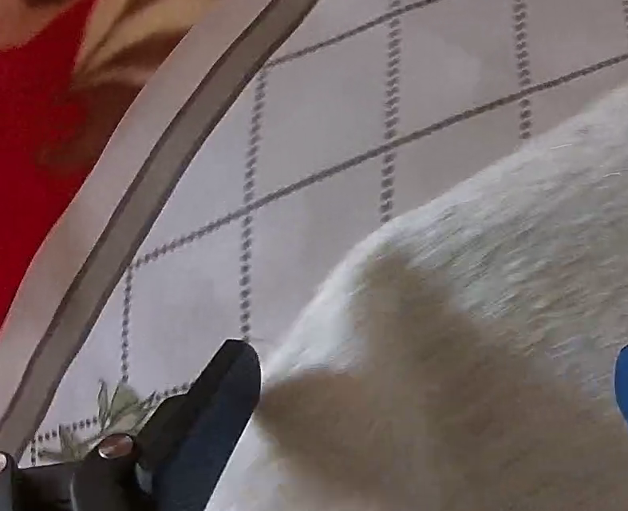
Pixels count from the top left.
Operator: For this image, determine the depth of the spot at pixel 525,91. Use cm.
Robot: 19.0 cm.
Operator: For this image, determine the depth of the spot at pixel 112,13. Use cm.
Robot: 22.3 cm.
Operator: Could you estimate how far the spot at pixel 384,39 is from the camera (cm)?
Robot: 20.2 cm.
Operator: I need to know which is nearer the camera, the spot at pixel 69,113 or the spot at pixel 481,142.
Robot: The spot at pixel 481,142.
Operator: Is the spot at pixel 132,291 less than 46 cm out from the lens? Return a boolean.
Robot: True
Operator: How far from the spot at pixel 132,291 is the spot at pixel 525,91 (cm)?
Robot: 19.9 cm.
Operator: So how far away from us is the spot at pixel 108,134 in this picture (cm)?
Robot: 22.1 cm.
